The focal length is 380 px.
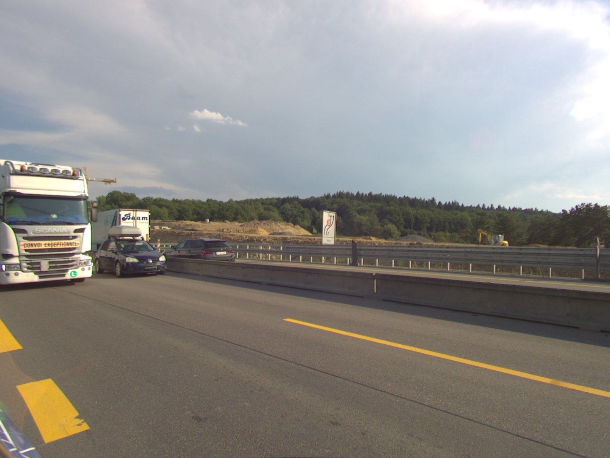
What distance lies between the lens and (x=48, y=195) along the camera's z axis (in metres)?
11.4

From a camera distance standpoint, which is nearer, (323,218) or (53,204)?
(53,204)

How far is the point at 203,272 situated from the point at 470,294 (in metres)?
10.1

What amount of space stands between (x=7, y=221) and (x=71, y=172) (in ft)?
8.74

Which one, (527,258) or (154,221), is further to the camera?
(154,221)

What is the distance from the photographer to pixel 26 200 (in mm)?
12656

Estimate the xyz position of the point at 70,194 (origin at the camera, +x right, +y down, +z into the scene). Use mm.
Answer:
(-7388, -1039, 11841)

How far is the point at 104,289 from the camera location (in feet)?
36.4

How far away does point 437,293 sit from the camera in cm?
771

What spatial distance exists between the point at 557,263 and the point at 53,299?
1632cm

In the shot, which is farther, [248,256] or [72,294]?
[248,256]

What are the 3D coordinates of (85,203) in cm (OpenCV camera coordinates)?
(-726, -82, 1242)

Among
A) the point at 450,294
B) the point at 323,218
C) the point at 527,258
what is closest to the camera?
the point at 450,294

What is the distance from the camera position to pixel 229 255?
15165 millimetres

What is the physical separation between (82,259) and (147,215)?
69.2 feet

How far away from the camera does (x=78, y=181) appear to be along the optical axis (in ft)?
39.9

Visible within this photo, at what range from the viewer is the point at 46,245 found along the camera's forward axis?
11251mm

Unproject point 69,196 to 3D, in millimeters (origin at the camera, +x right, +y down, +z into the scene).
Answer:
(-7396, -1000, 11820)

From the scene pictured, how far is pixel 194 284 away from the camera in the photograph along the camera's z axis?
1225 centimetres

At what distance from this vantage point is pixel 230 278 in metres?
13.1

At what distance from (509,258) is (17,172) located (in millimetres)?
17461

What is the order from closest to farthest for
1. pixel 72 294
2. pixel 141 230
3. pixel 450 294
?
pixel 450 294 → pixel 72 294 → pixel 141 230

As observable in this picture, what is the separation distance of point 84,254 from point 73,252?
1.36 ft
